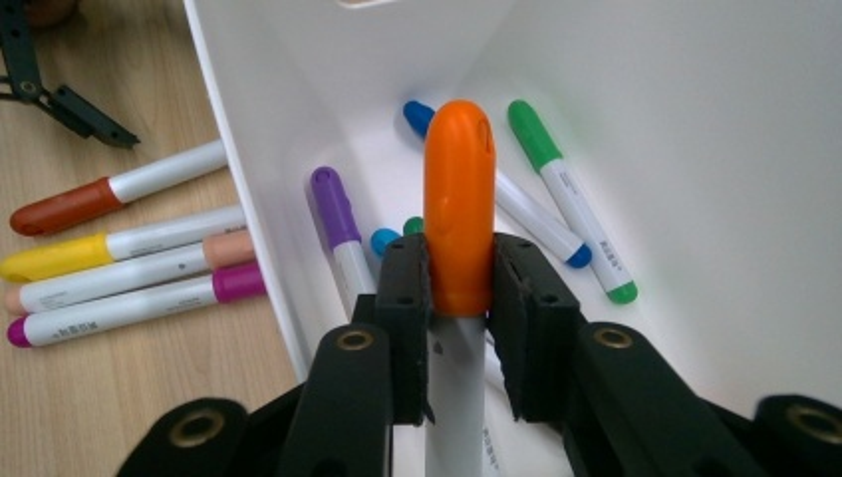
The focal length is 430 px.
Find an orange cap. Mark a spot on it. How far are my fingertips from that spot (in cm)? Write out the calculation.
Where the fingertips would meet: pixel (454, 272), depth: about 11.2 cm
Orange cap: pixel (86, 203), depth: about 21.5 cm
Forward = object depth - fingertip depth = 21.5 - 11.2 = 10.3 cm
Right of the fingertips: about -17.6 cm
Down from the fingertips: about -2.7 cm
Distance = sqrt(forward^2 + right^2 + down^2) = sqrt(10.3^2 + (-17.6)^2 + (-2.7)^2) = 20.6 cm
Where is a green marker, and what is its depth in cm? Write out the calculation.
Position in the image: (525, 122)
Edge pixels: (514, 101), (627, 302)
Size in the image = sqrt((627 - 514)^2 + (302 - 101)^2) = 231 px
Actual size: about 13.4 cm
Depth = focal length * actual size / size in the image = 430 * 13.4 / 231 = 24.9 cm
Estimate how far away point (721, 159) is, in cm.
18.0
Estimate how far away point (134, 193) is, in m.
0.223
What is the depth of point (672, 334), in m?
0.230
